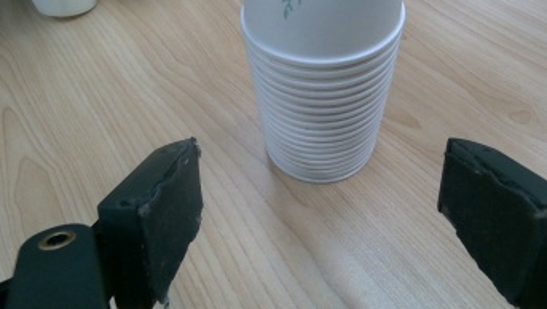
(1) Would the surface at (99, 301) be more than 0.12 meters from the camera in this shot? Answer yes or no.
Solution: No
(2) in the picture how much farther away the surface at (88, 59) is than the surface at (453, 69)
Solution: 0.046 meters
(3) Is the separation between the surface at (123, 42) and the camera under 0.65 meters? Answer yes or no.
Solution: Yes
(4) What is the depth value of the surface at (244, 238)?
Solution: 0.196 meters
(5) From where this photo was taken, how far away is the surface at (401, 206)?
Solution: 0.196 meters
